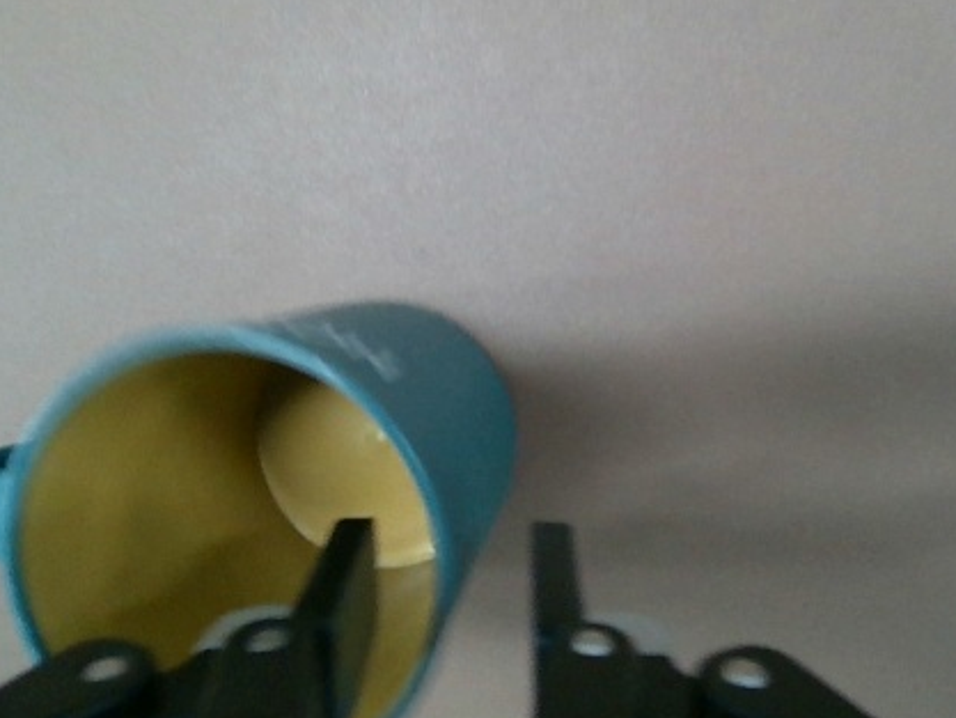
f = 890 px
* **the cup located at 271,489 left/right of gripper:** left
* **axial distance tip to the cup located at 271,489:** 3.2 inches
